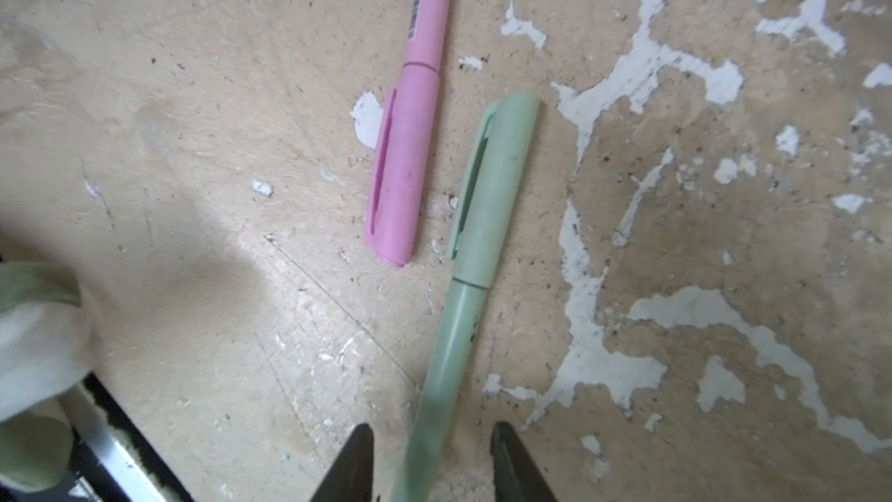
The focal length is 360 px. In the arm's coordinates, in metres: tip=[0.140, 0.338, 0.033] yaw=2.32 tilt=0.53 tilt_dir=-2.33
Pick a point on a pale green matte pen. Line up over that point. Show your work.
Pale green matte pen: at (451, 356)
Spot straight below the gripper: (433, 423)
Offset right in the image ≈ 0.006 m
Offset up in the image ≈ 0.019 m
Image right, in the arm's axes = (cos(yaw), sin(yaw)) = (cos(2.32), sin(2.32)) = (-0.681, 0.732)
Image up, in the arm's axes = (-sin(yaw), cos(yaw)) = (-0.732, -0.681)
Move = offset right × image right + offset up × image up = 0.006 × (-0.681, 0.732) + 0.019 × (-0.732, -0.681) = (-0.018, -0.009) m
Goal = tip + move = (0.140, 0.338) + (-0.018, -0.009) = (0.122, 0.329) m
Length of the move = √((-0.018)² + (-0.009)²) = 0.02012 m
Lined up to begin with (within 0.02 m)? 0.02012 ≥ 0.02, so no
